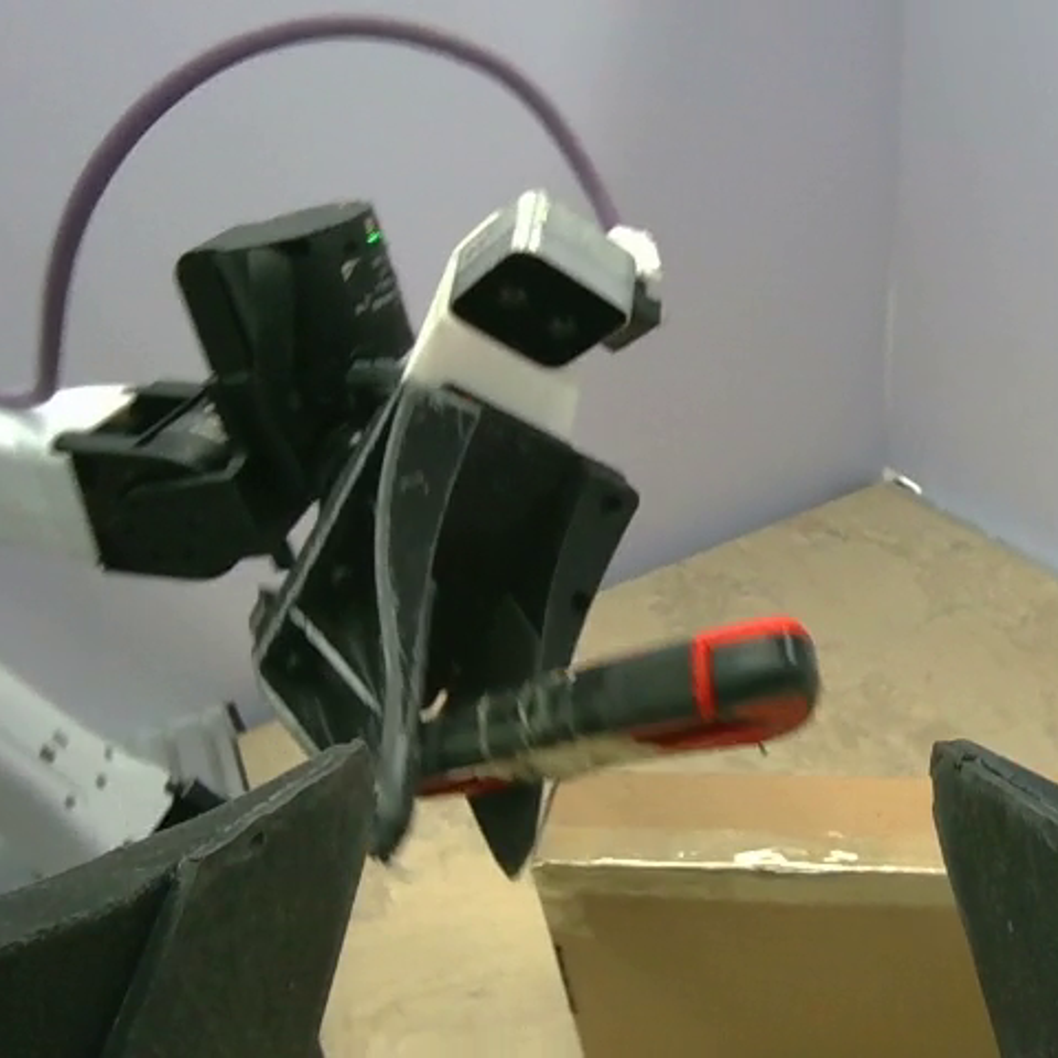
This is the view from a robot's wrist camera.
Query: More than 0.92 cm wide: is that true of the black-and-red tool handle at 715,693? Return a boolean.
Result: True
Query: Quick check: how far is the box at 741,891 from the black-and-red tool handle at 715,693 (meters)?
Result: 0.280 m.
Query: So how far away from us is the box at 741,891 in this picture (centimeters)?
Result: 43.0 cm.
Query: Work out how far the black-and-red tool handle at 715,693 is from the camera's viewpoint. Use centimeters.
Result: 18.2 cm.
